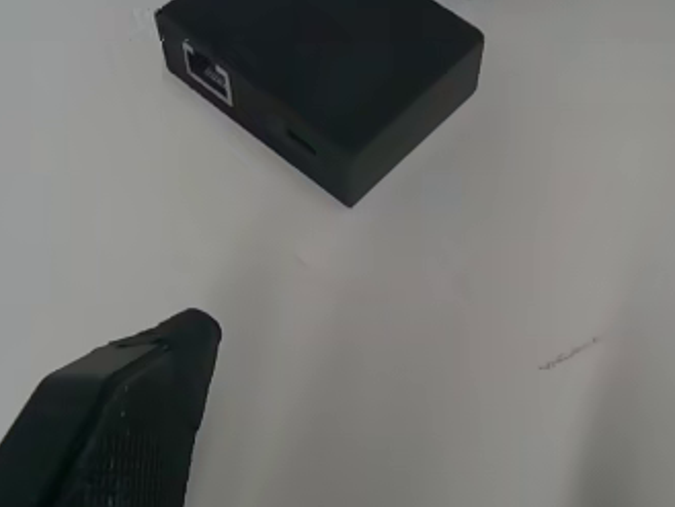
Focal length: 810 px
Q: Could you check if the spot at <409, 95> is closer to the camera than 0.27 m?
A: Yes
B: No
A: A
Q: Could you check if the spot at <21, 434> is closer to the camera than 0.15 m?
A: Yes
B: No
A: A
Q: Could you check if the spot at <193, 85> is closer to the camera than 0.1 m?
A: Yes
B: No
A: B
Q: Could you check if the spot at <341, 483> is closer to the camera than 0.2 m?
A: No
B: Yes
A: B
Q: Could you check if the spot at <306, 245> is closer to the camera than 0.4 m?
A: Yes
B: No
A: A
